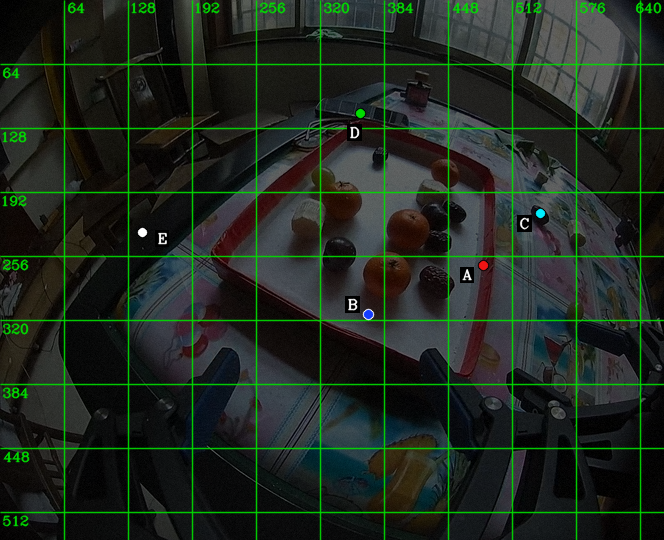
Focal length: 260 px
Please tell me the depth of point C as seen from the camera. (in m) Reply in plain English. Looking through the camera, point C is about 0.25 m away.
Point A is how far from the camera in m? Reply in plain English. The estimated depth of point A from the camera is 0.20 m.
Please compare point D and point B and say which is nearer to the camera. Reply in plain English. Between point D and point B, the one closer to the camera is point B.
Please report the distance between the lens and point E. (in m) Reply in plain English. The depth at point E is 0.22 m.
